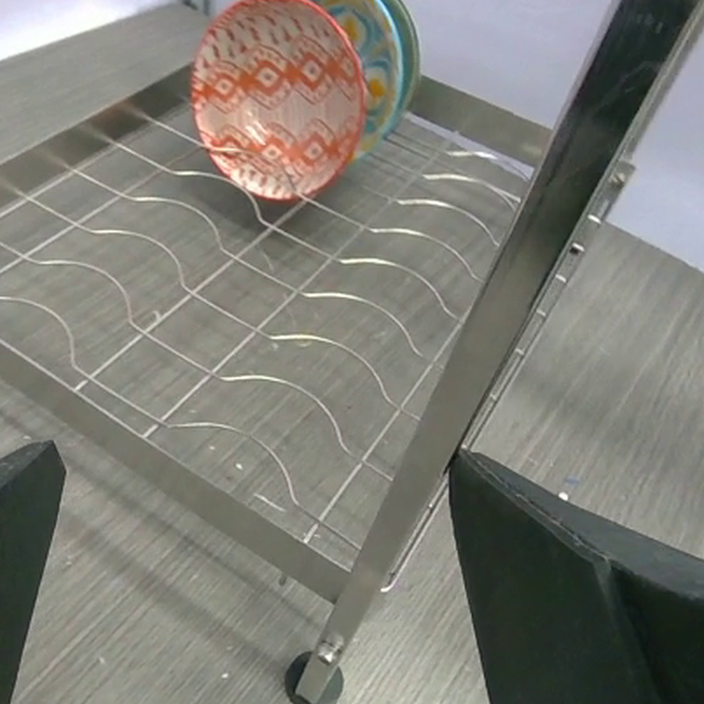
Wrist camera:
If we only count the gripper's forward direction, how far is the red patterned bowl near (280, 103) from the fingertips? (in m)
0.348
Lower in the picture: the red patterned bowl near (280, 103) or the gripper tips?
the gripper tips
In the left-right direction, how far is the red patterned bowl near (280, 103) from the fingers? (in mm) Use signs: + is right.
12
